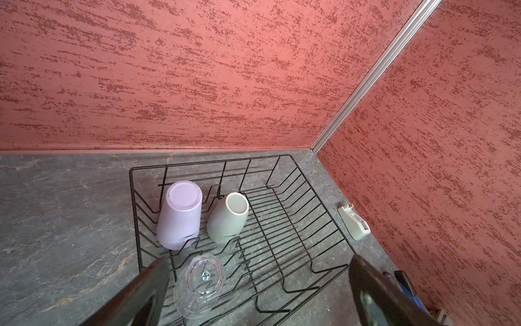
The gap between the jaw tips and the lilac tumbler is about twenty-six centimetres.
